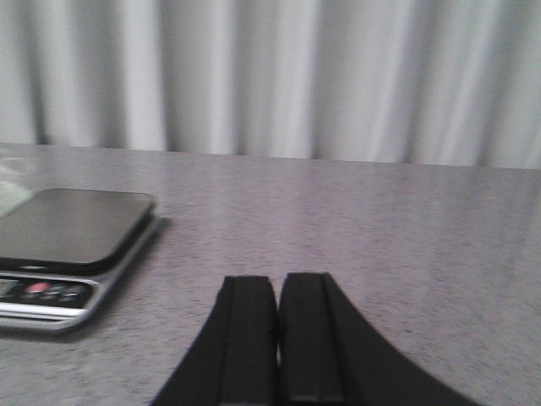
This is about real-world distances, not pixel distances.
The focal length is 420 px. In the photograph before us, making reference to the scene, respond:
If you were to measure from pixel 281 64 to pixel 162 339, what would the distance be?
49.0cm

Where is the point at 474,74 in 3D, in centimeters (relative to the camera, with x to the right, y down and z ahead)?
(31.9, -18.4, 64.8)

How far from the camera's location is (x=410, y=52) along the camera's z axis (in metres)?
0.64

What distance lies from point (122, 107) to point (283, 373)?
75.3 centimetres

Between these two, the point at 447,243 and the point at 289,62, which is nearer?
the point at 447,243

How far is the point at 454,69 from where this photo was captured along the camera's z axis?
659mm

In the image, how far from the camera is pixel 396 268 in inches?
16.66

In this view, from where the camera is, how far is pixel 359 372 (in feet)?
0.23

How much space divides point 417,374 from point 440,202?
548 millimetres

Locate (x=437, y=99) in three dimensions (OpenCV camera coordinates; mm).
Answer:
(276, -152, 682)

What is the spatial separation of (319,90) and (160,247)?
0.39 m

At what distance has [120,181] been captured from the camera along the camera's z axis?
23.64 inches

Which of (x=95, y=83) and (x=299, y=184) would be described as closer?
(x=299, y=184)

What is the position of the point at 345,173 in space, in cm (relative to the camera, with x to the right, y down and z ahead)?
(12.4, -3.1, 66.4)

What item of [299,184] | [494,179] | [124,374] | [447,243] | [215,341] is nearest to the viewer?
[215,341]

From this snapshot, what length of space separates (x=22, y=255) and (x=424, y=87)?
1.985 feet

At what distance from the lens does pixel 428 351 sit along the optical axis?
322 millimetres

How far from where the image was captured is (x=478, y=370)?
1.003 feet

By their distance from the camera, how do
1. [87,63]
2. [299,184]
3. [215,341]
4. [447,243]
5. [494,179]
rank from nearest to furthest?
[215,341]
[447,243]
[299,184]
[494,179]
[87,63]

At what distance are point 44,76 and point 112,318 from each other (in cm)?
55.9

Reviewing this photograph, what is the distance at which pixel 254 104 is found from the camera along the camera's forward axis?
71.3 cm

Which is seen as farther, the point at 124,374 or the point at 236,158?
the point at 236,158

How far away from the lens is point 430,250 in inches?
17.96
